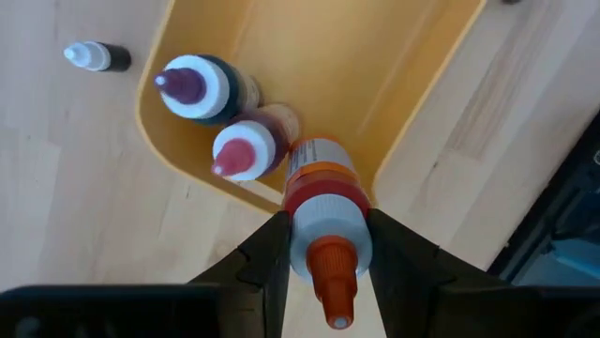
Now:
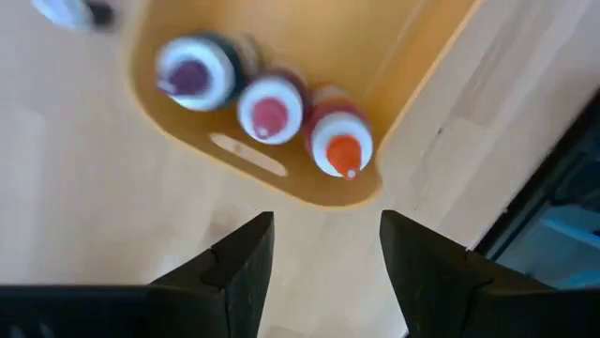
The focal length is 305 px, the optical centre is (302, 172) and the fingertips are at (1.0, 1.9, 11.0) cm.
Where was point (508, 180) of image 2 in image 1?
[507, 213]
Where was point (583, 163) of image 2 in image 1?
[581, 196]
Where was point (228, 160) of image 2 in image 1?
[229, 190]
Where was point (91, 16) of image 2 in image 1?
[110, 60]
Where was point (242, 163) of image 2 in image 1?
[244, 194]
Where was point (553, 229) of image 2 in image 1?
[569, 266]
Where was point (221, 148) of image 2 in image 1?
[222, 178]
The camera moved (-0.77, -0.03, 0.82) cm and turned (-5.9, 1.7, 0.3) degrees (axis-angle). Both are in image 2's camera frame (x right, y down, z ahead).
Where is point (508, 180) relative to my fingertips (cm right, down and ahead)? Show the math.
Match in image 1: (507, 213)
Lens distortion: small
With the camera's turn undone = (507, 213) rotated by (5.9, -1.7, -0.3) degrees = (493, 180)
Parallax in x = 493 - 508 = -15 px
Pixels from centre = 493 - 302 = 191 px
Depth = (focal length × move right - pixels from centre × move ahead) / parallax = (305 × (-0.77) - 191 × 0.82) / (-15) = (-234.85 - 156.62) / (-15) = -391.47 / (-15) = 26.1 cm
Right of the camera ≈ 17.8 cm
Down from the camera ≈ 0.7 cm
Offset = (right, down, depth) - fingertips = (17.8, 0.7, 26.1) - (1.0, 1.9, 11.0) = (16.8, -1.2, 15.1) cm
Between the fingers? no
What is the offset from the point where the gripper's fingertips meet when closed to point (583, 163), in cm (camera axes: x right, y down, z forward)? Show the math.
Match in image 1: (581, 196)
Lens distortion: small
With the camera's turn undone = (581, 196) rotated by (5.9, -1.7, -0.3) degrees = (564, 163)
Parallax in x = 564 - 583 = -19 px
Pixels from centre = 564 - 302 = 262 px
Depth = (focal length × move right - pixels from centre × move ahead) / parallax = (305 × (-0.77) - 262 × 0.82) / (-19) = (-234.85 - 214.84) / (-19) = -449.69 / (-19) = 23.7 cm
Right of the camera ≈ 22.1 cm
Down from the camera ≈ -0.7 cm
Offset = (right, down, depth) - fingertips = (22.1, -0.7, 23.7) - (1.0, 1.9, 11.0) = (21.1, -2.6, 12.7) cm
Between the fingers? no
